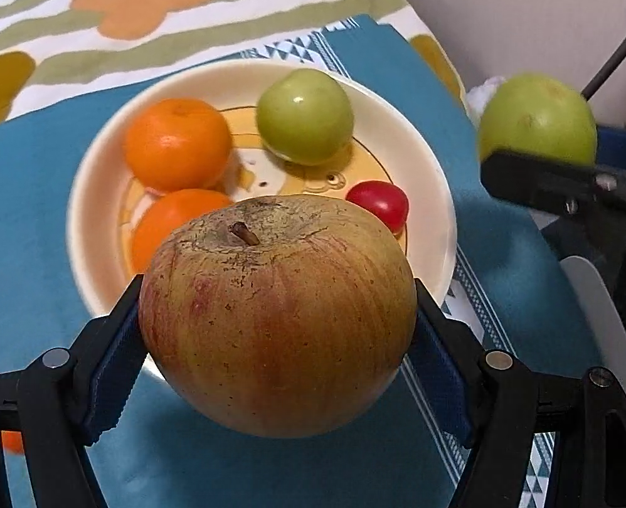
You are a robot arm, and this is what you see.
[request] Compared with the cream plate at (433, 174), is the large red-yellow apple at (276, 315) farther from the camera? (yes/no)
[reply] no
[request] Which is the more distant of pixel (383, 495) and pixel (297, 76)?
[reply] pixel (297, 76)
[request] For this photo, is the small green fruit at (305, 116) or pixel (240, 466) closer to the camera?
[reply] pixel (240, 466)
[request] How far off is the small green fruit at (305, 116) from the large red-yellow apple at (276, 315), in cm?
[reply] 13.8 cm
[request] please estimate depth for pixel (63, 133)
(Unit: cm)
[reply] 21.1 cm
[request] Need to know the nearer one: pixel (110, 300) or pixel (108, 229).
[reply] pixel (110, 300)
[request] Find out if pixel (174, 413) is farther than 8 cm from the camera
(yes/no)
[reply] yes
[request] What's the distance between the cream plate at (433, 174) and pixel (108, 229), in cm?
[reply] 17.5 cm
